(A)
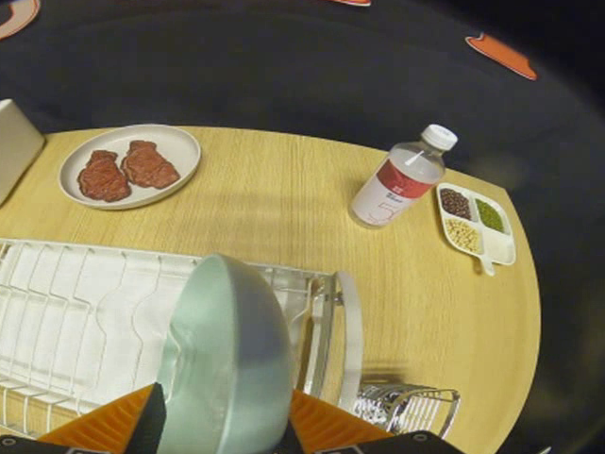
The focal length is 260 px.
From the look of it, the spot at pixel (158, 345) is 198 mm from the camera.
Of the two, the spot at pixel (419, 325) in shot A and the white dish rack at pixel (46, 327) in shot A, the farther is the spot at pixel (419, 325) in shot A.
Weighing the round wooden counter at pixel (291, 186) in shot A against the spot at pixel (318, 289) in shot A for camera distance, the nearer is the spot at pixel (318, 289) in shot A.
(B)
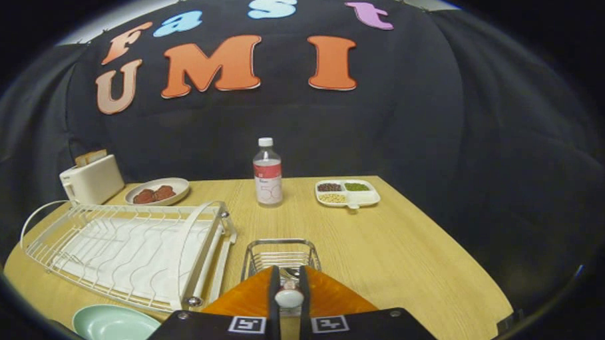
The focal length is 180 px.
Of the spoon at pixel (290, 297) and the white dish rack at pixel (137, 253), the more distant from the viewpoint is the white dish rack.
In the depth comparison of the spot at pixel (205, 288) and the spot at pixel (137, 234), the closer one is the spot at pixel (205, 288).
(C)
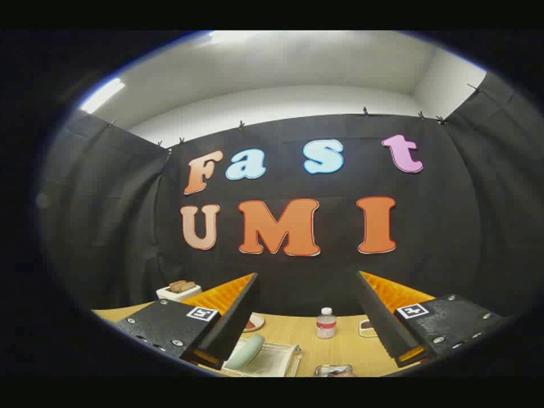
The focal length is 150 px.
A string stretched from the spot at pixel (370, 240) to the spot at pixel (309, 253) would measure 275 mm.
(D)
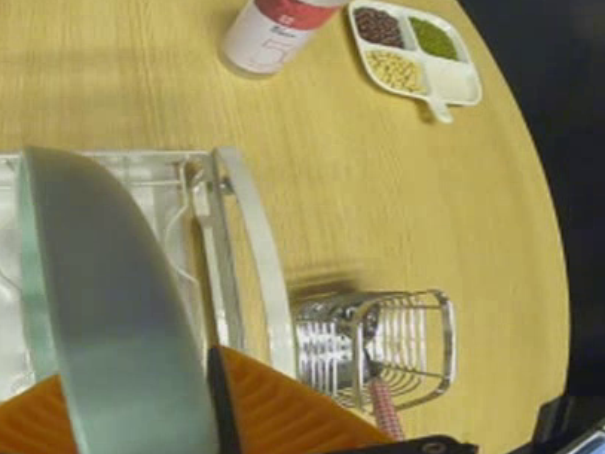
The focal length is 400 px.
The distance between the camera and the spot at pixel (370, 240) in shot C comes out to 551 mm.
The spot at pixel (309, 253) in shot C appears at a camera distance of 620 mm.
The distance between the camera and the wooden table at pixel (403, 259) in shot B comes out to 284 mm.
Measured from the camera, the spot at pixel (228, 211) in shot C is 779 mm away.
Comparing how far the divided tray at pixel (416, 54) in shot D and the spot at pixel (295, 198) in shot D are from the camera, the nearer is the spot at pixel (295, 198) in shot D.
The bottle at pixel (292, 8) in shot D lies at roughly 285 mm from the camera.
